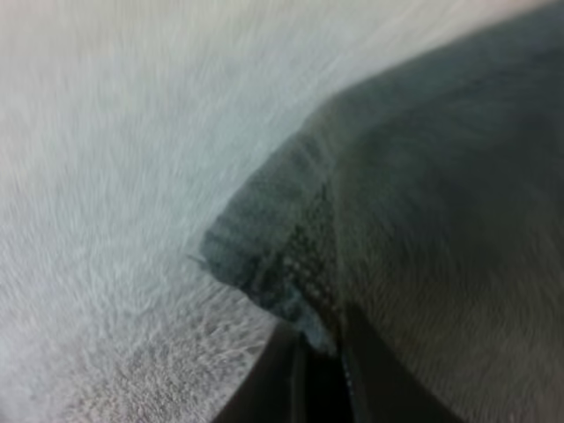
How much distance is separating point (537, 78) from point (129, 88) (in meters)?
0.260

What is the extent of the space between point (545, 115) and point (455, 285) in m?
0.096

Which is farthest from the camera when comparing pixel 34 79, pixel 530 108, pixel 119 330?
pixel 34 79

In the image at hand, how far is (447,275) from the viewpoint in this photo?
234 mm

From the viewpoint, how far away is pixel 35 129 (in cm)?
36.5

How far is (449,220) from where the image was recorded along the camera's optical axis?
0.795ft

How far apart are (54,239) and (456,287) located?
0.243 metres

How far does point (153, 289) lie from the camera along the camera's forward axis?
324 millimetres

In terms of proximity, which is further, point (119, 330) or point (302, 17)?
point (302, 17)

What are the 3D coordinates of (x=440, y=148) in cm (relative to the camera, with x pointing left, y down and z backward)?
(-7.1, -3.5, -26.2)

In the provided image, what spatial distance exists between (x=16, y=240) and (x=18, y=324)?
5.4cm

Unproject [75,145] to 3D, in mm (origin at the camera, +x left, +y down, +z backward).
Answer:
(146, -50, -360)

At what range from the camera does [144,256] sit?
0.332m

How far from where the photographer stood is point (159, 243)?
1.098 ft

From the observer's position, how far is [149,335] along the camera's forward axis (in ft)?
1.030

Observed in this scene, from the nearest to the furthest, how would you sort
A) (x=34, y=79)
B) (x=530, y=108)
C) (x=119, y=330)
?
(x=530, y=108) < (x=119, y=330) < (x=34, y=79)

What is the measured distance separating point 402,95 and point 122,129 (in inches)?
7.49

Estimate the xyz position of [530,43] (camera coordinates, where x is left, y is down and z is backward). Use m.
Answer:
(-0.125, -0.094, -0.286)

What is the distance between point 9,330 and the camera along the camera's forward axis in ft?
1.036

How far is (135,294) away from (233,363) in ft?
0.238

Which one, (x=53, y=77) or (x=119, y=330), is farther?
(x=53, y=77)

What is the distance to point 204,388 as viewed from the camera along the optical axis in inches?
11.94
